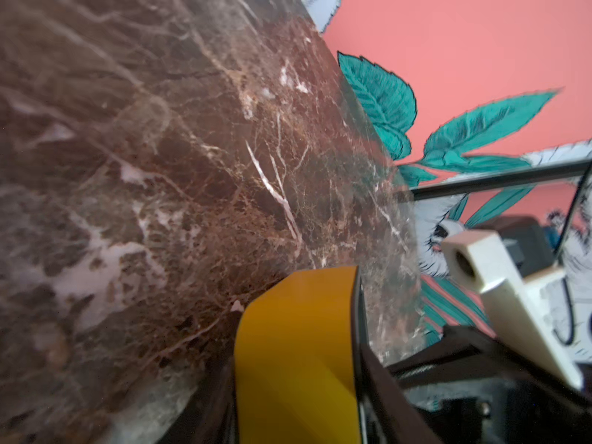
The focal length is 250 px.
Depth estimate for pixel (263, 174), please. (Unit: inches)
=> Pixel (263, 174) sits about 6 inches away.
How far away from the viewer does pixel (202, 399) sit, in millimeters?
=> Estimated at 69 millimeters.
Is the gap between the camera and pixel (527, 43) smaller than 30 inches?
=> yes
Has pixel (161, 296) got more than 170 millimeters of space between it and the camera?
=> no
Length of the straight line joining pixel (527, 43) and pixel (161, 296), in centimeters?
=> Close to 49 centimeters.
